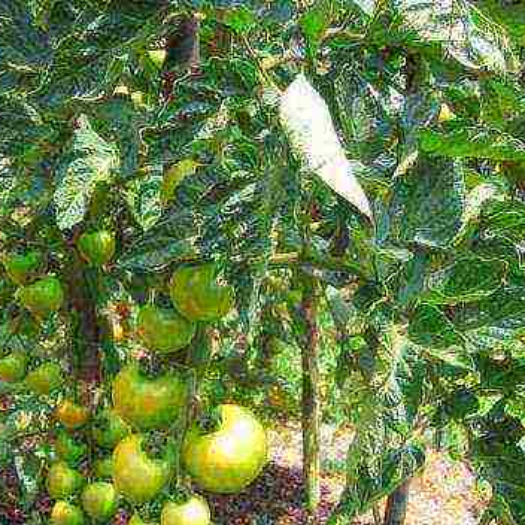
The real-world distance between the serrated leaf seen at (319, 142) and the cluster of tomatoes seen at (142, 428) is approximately 1.3 feet.
